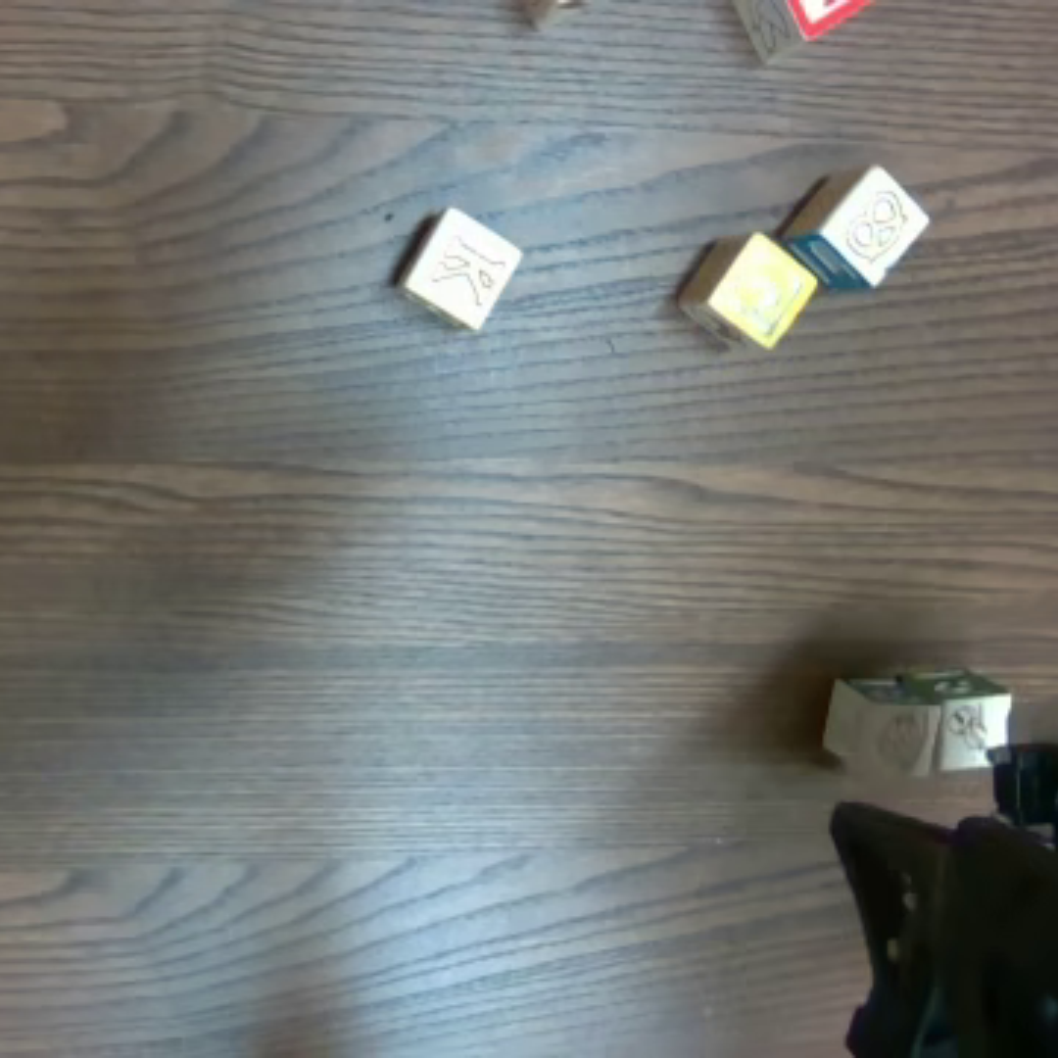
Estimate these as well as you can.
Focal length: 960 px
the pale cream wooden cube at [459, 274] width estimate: 3.0 cm
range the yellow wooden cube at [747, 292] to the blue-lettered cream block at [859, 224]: 4.5 cm
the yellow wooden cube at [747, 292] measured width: 3.7 cm
